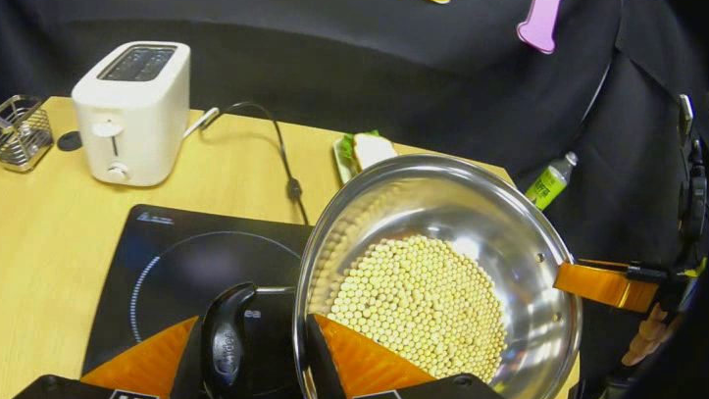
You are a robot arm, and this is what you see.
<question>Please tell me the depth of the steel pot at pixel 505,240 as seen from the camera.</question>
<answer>Roughly 28.9 centimeters</answer>
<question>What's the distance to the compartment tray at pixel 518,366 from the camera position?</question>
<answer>I don't see a compartment tray.</answer>
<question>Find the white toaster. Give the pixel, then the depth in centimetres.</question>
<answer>130,113, 26.8 centimeters</answer>
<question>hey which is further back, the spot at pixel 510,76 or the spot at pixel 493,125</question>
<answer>The spot at pixel 493,125</answer>
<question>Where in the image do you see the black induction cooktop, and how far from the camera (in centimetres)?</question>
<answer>176,270, 27.1 centimeters</answer>
